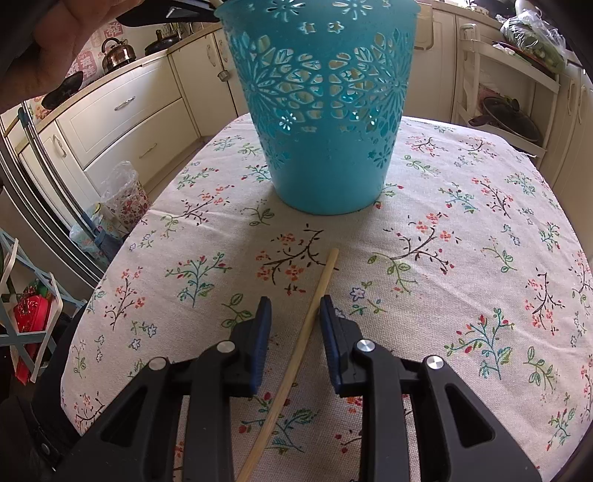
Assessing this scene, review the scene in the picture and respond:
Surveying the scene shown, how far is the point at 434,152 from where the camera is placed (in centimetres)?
21.3

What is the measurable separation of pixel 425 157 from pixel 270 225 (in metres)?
0.19

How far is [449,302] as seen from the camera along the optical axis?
0.11 metres

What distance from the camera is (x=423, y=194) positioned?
17.4 cm

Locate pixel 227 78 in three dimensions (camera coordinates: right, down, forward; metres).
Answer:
(-0.360, -0.891, 0.911)

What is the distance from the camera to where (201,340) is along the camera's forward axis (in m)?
0.12

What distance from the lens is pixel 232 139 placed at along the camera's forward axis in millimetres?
294

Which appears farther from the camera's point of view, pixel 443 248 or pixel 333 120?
pixel 443 248

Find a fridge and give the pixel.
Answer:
(33, 193)

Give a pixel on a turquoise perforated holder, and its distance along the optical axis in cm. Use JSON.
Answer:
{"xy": [325, 111], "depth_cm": 10.4}

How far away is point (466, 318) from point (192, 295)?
17.8cm

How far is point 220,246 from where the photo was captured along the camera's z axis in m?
0.17

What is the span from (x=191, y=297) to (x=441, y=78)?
103.5 cm

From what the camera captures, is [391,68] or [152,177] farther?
[152,177]

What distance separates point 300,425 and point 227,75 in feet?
4.33

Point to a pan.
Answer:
(507, 118)

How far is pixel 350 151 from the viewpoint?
0.415 feet

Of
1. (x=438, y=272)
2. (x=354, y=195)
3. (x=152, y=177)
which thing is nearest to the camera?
(x=438, y=272)

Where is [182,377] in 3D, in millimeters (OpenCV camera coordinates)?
(-38, 44, 61)

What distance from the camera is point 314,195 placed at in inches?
6.24

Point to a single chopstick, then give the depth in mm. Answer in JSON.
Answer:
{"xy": [308, 322], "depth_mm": 123}

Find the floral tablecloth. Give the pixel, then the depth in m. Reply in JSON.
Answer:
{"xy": [463, 259], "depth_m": 0.128}
